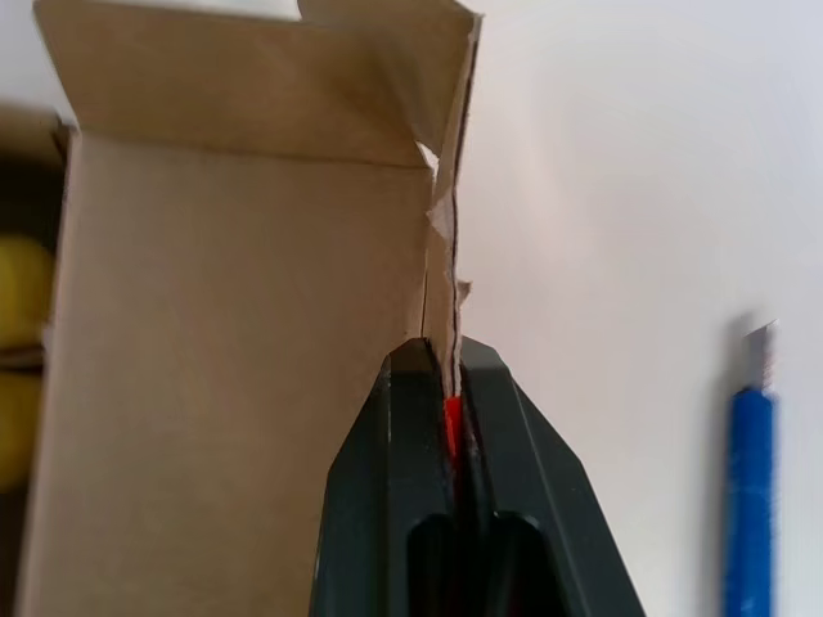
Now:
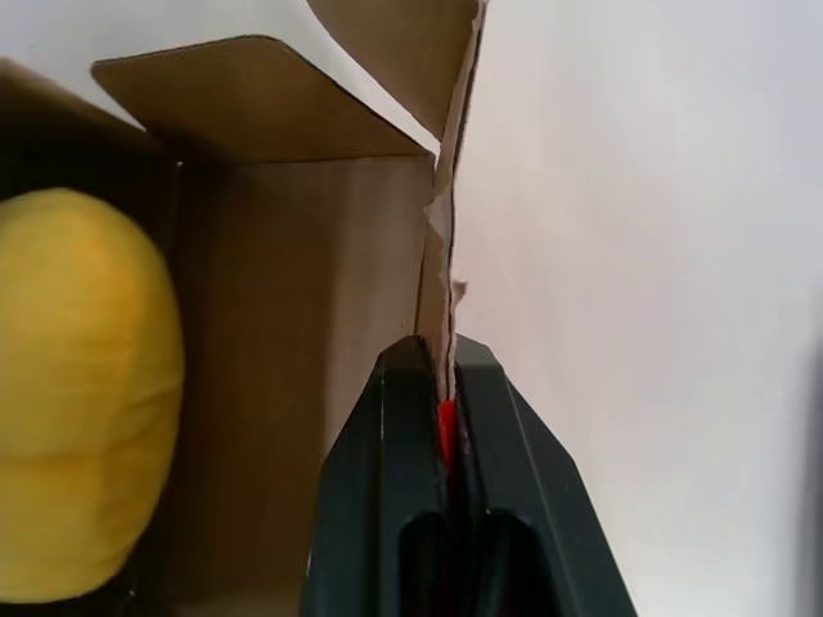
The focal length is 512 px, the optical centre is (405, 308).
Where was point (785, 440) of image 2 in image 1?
[674, 456]
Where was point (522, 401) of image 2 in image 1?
on the gripper
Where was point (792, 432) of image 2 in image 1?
[681, 449]
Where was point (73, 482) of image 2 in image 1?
out of view
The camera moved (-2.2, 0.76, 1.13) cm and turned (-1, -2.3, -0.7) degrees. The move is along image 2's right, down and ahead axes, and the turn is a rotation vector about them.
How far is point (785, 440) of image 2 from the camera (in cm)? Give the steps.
Same point in image 1: (674, 456)
Lens distortion: small
With the camera's turn undone = (674, 456) rotated by (1, 2.3, 0.7) degrees = (698, 453)
Shift in x = 698 - 785 = -87 px
Pixels from centre = 698 - 405 = 293 px
Depth = (focal length · move right - pixels from centre · move ahead) / shift = (512 · (-2.2) - 293 · 1.13) / (-87) = (-1126.4 - 331.09) / (-87) = -1457.49 / (-87) = 16.8 cm
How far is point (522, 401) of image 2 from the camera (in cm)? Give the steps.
Same point in image 1: it moves with the camera, so can't triangulate
Depth by eye ≈ 6.9 cm
